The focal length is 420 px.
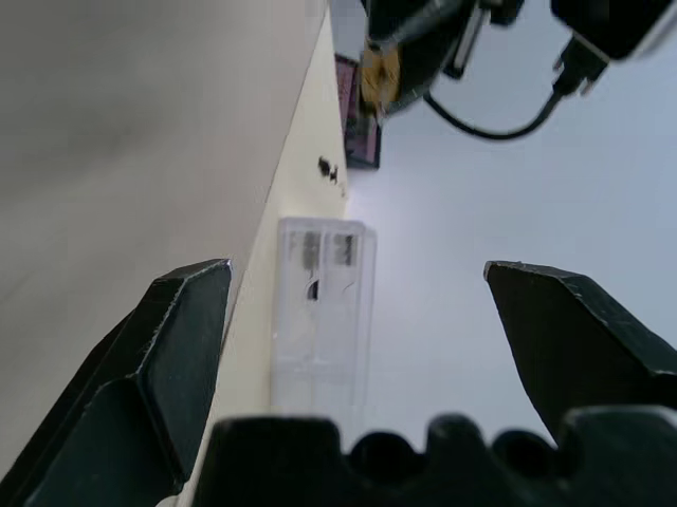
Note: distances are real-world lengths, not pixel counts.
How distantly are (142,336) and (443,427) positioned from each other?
0.045 m

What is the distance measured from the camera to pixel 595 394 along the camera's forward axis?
0.212 ft

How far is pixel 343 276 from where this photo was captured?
42.7cm

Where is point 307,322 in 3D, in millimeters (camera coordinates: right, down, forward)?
(-30, 72, 428)

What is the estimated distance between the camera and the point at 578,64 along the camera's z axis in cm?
17.8

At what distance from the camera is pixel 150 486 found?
0.062 metres

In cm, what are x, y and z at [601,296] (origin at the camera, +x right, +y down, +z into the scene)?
(4.4, 0.7, 7.0)

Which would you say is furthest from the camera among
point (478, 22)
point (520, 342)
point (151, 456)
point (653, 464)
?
point (478, 22)

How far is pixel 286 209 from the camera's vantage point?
468mm

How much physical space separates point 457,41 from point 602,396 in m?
0.137

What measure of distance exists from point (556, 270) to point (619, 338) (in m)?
0.022

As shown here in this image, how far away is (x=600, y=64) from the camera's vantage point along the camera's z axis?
0.172 metres

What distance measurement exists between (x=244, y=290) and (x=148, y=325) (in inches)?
11.84

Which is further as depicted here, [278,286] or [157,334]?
[278,286]

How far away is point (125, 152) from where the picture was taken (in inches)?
7.98

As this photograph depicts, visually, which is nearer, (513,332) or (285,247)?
(513,332)

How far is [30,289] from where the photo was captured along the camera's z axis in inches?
6.17

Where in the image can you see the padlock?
[378, 71]
